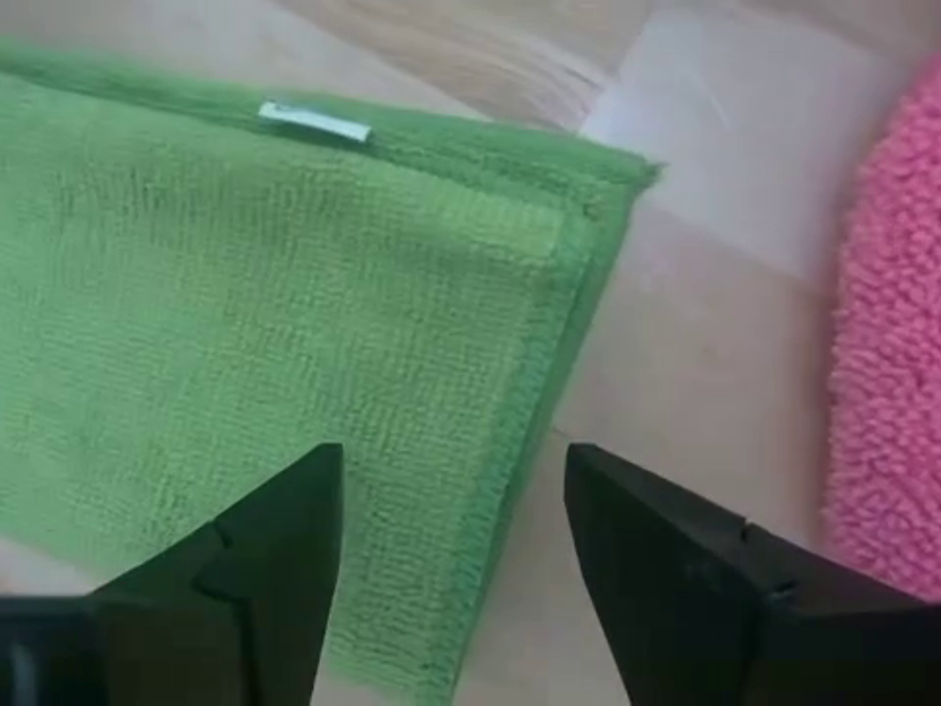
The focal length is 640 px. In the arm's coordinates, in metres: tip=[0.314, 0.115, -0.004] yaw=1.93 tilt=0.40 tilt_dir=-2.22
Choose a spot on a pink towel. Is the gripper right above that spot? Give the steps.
Pink towel: pixel (926, 375)
Where the gripper would land: (464, 454)
Error right in the image ≈ 0.072 m
Error up in the image ≈ 0.016 m
Image right, in the arm's axes = (cos(yaw), sin(yaw)) = (cos(1.93), sin(1.93)) = (-0.352, 0.936)
Image up, in the arm's axes = (-sin(yaw), cos(yaw)) = (-0.936, -0.352)
Move = error right × image right + error up × image up = 0.072 × (-0.352, 0.936) + 0.016 × (-0.936, -0.352) = (-0.040, 0.062) m
Goal = tip + move = (0.314, 0.115) + (-0.040, 0.062) = (0.274, 0.177) m
Length of the move = √((-0.040)² + 0.062²) = 0.074 m
Lined up (within 0.02 m)? 0.074 ≥ 0.02, so no
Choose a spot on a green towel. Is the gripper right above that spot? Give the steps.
Green towel: pixel (120, 287)
Where the gripper would land: (464, 454)
Error right in the image ≈ -0.074 m
Error up in the image ≈ 0.032 m
Image right, in the arm's axes = (cos(yaw), sin(yaw)) = (cos(1.93), sin(1.93)) = (-0.352, 0.936)
Image up, in the arm's axes = (-sin(yaw), cos(yaw)) = (-0.936, -0.352)
Move = error right × image right + error up × image up = -0.074 × (-0.352, 0.936) + 0.032 × (-0.936, -0.352) = (-0.004, -0.081) m
Goal = tip + move = (0.314, 0.115) + (-0.004, -0.081) = (0.310, 0.034) m
Length of the move = √((-0.004)² + (-0.081)²) = 0.081 m
Lined up (within 0.02 m)? 0.081 ≥ 0.02, so no
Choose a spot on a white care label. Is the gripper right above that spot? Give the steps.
White care label: pixel (277, 110)
Where the gripper would land: (464, 454)
Error right in the image ≈ -0.039 m
Error up in the image ≈ 0.068 m
Image right, in the arm's axes = (cos(yaw), sin(yaw)) = (cos(1.93), sin(1.93)) = (-0.352, 0.936)
Image up, in the arm's axes = (-sin(yaw), cos(yaw)) = (-0.936, -0.352)
Move = error right × image right + error up × image up = -0.039 × (-0.352, 0.936) + 0.068 × (-0.936, -0.352) = (-0.050, -0.060) m
Goal = tip + move = (0.314, 0.115) + (-0.050, -0.060) = (0.264, 0.055) m
Length of the move = √((-0.050)² + (-0.060)²) = 0.078 m
Lined up (within 0.02 m)? 0.078 ≥ 0.02, so no
